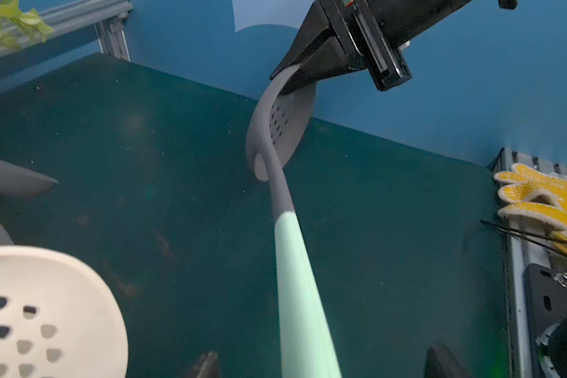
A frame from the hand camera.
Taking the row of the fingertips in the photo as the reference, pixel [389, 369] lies below it.
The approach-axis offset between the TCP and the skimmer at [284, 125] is 204 millimeters.
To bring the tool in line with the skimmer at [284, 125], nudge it left.
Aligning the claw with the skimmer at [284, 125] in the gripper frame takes 30 millimeters to the left and 21 millimeters down.
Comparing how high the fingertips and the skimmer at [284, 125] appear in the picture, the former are lower.
